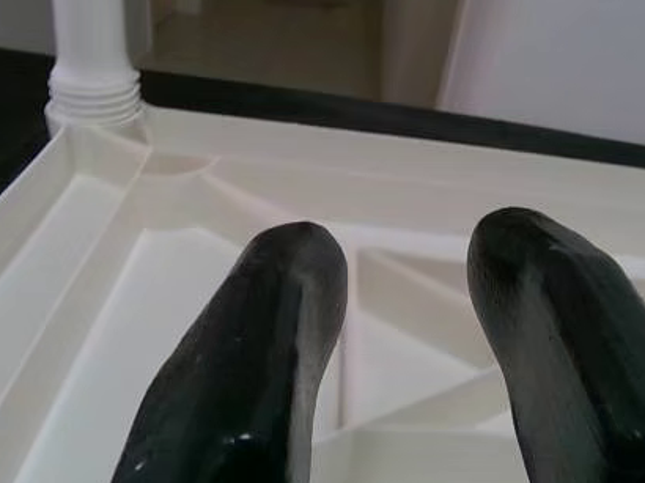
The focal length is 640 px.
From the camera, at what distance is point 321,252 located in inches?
3.41

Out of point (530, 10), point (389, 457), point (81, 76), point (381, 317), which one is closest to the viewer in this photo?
point (389, 457)

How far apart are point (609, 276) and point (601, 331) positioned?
10 millimetres

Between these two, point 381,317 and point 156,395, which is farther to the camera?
point 381,317

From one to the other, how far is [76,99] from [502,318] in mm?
313

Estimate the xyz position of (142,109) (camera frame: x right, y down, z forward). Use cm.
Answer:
(-10.3, -7.6, 37.1)

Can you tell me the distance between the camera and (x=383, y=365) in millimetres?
246

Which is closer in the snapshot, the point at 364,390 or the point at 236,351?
the point at 236,351

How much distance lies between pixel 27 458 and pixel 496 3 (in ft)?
1.964

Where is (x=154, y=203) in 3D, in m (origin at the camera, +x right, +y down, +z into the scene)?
(-0.083, -0.019, 0.324)

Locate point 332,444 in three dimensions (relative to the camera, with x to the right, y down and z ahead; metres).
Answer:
(0.004, 0.064, 0.206)

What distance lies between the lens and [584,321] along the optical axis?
67 mm

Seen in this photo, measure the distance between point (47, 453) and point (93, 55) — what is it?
21.0 centimetres

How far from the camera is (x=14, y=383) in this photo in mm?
210

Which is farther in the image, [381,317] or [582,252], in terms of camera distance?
[381,317]

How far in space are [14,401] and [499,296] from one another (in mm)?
176

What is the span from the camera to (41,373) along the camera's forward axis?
0.738 feet

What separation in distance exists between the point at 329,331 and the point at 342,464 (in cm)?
13.5

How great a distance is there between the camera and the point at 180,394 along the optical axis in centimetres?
6.5

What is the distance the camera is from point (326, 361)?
8.4 centimetres

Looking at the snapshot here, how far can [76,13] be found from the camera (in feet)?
1.060

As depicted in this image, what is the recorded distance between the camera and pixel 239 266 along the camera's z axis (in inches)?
3.20

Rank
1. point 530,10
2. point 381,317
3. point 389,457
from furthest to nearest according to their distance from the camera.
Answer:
point 530,10 > point 381,317 > point 389,457
